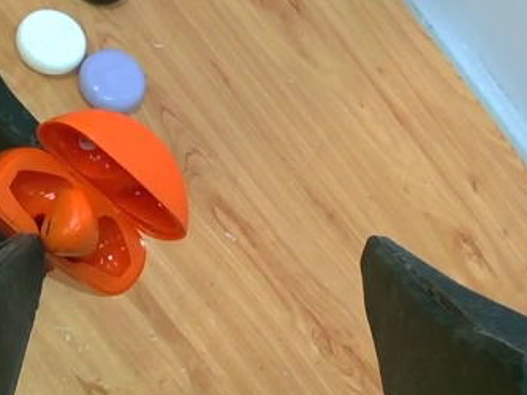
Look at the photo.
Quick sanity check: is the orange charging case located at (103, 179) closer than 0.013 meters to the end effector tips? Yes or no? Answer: no
